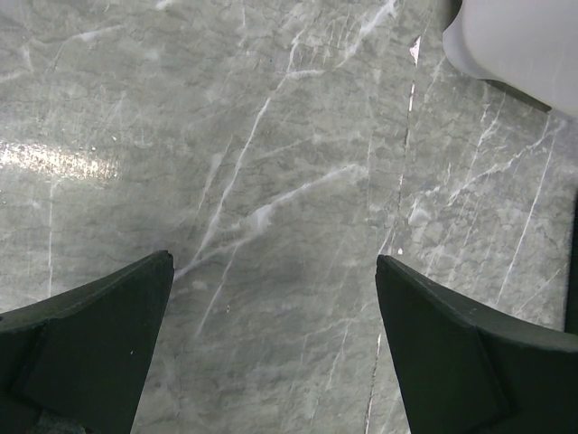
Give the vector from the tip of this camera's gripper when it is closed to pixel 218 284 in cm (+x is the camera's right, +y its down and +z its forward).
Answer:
(-3.6, 2.1, 6.1)

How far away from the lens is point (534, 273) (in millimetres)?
368

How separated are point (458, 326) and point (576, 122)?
462mm

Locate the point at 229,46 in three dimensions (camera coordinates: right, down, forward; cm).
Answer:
(-3.5, -10.4, 21.1)

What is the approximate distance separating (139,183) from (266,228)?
0.079 m

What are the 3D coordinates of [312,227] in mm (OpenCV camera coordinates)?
(16, 5, 240)

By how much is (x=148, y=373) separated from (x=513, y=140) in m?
0.375

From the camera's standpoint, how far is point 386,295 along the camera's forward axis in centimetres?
13.3

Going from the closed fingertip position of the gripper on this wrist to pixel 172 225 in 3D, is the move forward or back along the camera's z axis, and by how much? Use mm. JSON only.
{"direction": "forward", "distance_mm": 49}

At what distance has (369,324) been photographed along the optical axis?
265 millimetres

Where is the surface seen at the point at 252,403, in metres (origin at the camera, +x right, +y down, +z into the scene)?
(-0.022, 0.117, 0.223)

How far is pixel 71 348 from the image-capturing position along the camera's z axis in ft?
0.265

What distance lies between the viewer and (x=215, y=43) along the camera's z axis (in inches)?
8.15

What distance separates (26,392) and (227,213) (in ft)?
0.494

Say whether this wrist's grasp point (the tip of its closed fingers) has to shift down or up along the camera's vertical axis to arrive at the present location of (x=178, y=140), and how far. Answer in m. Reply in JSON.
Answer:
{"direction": "up", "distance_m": 0.062}

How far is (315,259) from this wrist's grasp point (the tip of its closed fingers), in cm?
9.7

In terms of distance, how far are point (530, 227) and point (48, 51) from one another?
16.79 inches

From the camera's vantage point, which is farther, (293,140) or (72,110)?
(293,140)

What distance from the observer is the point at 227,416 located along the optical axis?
0.705 ft

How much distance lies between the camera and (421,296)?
3.89 inches

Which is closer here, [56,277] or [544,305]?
[56,277]

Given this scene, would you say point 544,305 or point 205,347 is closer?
point 205,347

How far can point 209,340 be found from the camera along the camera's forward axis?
0.209 m

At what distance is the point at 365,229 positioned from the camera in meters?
0.262

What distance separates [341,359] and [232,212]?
0.134 m

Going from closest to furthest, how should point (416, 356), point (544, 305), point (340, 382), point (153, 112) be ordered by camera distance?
point (416, 356), point (153, 112), point (340, 382), point (544, 305)

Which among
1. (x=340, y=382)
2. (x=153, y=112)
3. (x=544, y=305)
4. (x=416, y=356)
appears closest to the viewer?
(x=416, y=356)
